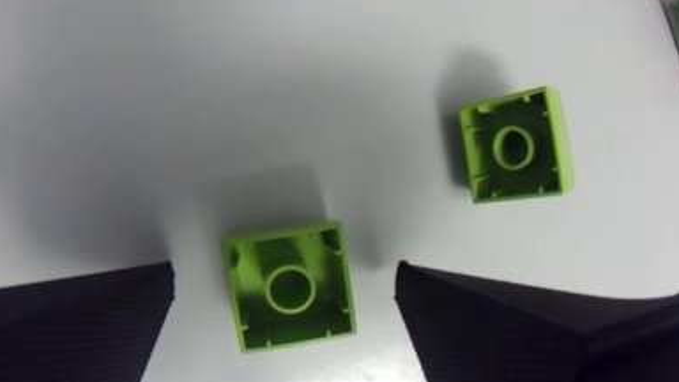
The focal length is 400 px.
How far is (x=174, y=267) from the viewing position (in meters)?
0.116

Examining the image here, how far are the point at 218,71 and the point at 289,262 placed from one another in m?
0.063

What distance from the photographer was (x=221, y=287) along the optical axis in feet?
0.390

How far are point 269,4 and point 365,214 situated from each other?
7.6 cm

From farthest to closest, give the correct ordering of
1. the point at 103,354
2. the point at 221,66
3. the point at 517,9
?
the point at 517,9, the point at 221,66, the point at 103,354

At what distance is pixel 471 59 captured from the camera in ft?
0.448

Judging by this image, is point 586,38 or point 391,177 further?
point 586,38

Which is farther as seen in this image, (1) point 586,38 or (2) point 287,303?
(1) point 586,38

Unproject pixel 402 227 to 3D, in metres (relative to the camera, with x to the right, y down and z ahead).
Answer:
(0.021, 0.012, 0.130)

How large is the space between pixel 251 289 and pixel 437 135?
3.06 inches

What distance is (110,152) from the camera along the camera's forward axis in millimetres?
112

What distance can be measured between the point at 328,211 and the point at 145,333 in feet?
0.214

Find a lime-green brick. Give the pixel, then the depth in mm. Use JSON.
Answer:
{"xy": [290, 290], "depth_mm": 108}

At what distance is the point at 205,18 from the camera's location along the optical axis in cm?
11.8

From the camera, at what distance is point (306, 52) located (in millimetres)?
124

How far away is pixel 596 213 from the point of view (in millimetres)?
149

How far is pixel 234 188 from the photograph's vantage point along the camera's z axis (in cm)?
12.0

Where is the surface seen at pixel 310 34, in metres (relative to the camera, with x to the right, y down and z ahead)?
(-0.009, -0.051, 0.125)
